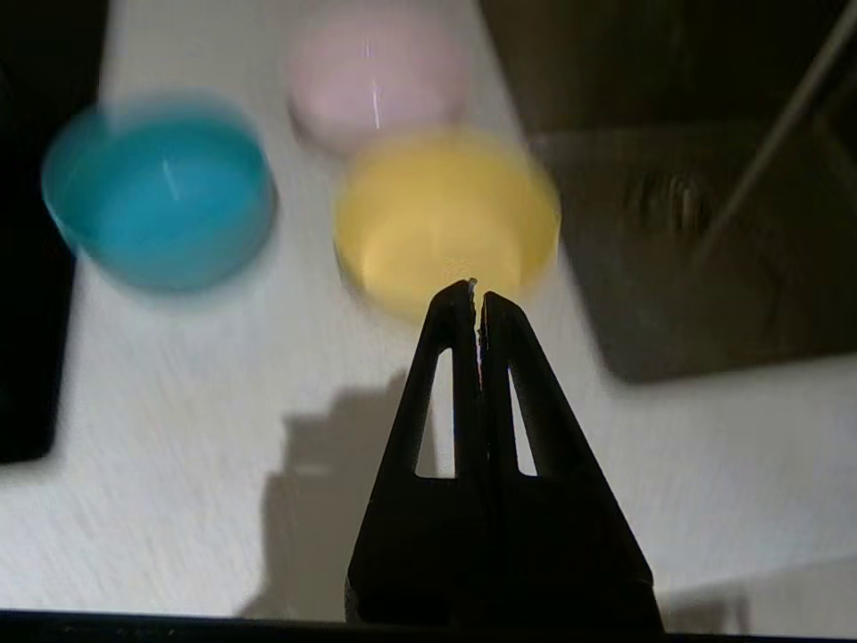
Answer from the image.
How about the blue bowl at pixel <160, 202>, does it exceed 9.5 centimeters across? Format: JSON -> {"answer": true}
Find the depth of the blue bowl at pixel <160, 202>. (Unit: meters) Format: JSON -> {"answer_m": 0.367}
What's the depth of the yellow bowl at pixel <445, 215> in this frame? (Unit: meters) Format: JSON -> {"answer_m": 0.372}
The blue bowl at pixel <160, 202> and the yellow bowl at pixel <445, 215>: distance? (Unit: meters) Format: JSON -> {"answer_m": 0.181}
